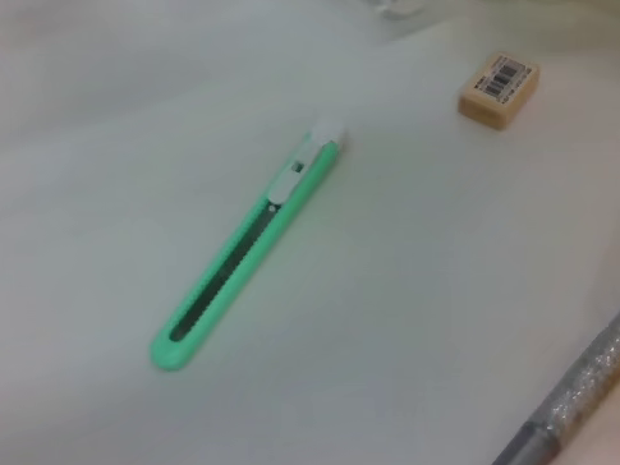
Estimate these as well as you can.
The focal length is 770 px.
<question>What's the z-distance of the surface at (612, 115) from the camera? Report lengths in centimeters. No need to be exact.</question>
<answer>About 34 cm</answer>
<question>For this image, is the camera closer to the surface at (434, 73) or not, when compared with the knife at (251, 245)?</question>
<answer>No</answer>
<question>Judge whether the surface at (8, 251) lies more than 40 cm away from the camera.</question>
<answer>No</answer>
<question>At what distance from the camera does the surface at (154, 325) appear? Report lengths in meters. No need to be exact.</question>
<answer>About 0.30 m</answer>
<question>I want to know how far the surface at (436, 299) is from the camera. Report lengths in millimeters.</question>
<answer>About 298 mm</answer>
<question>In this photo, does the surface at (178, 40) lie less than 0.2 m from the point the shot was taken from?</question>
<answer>No</answer>
